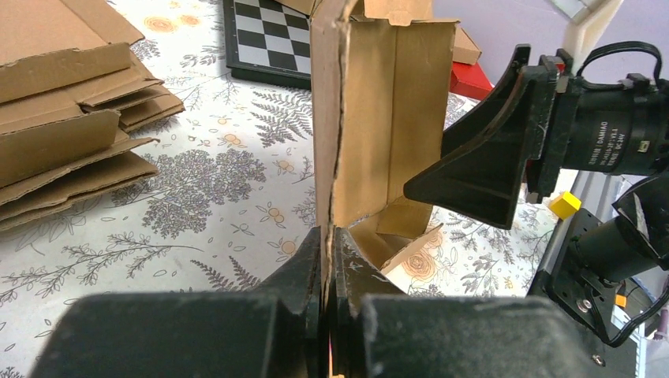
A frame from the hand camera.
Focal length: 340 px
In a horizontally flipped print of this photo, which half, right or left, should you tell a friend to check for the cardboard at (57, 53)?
right
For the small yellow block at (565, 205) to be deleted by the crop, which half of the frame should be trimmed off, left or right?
right
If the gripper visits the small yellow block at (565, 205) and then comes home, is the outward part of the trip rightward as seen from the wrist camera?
yes
